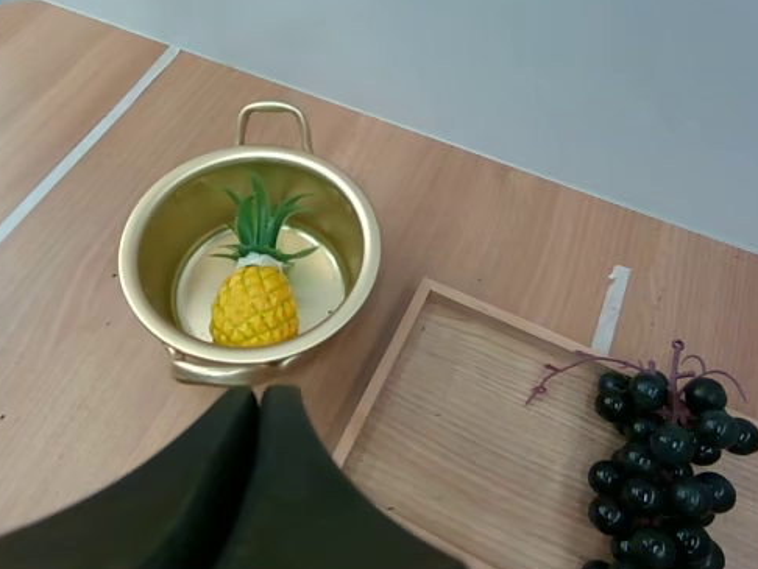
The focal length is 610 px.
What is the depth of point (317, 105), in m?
0.56
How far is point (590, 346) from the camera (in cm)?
42.3
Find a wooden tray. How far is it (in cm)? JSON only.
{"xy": [479, 471], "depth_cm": 37.0}
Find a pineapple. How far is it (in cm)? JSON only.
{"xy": [255, 311], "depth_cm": 37.3}
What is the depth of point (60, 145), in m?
0.53
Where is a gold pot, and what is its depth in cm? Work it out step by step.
Pixel: (172, 273)
Edge pixels: (148, 328), (347, 177)
Span in the image = √((347 − 148)² + (328 − 177)²) = 250 px
Real span ≈ 16.2 cm
Depth = focal length × real span ÷ span in the image = 610 × 16.2 ÷ 250 = 39.5 cm
